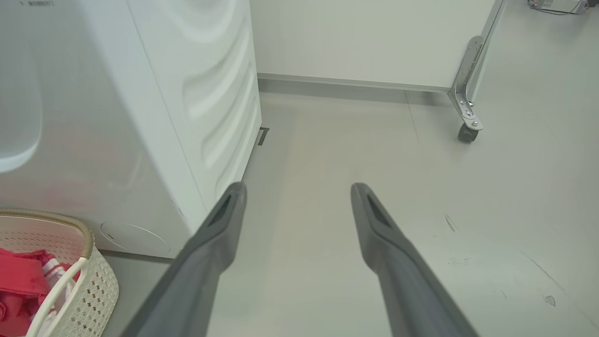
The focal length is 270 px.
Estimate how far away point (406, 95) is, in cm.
91.3
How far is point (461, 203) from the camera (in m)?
0.577
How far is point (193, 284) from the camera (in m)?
0.068
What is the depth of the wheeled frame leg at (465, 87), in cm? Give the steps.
Real span ≈ 25.0 cm
Opposite edges: (464, 141), (466, 50)
Span in pixels = sqrt((466 - 464)^2 + (141 - 50)^2) = 91 px
Depth = focal length * real span / span in pixels = 270 * 25.0 / 91 = 74.2 cm
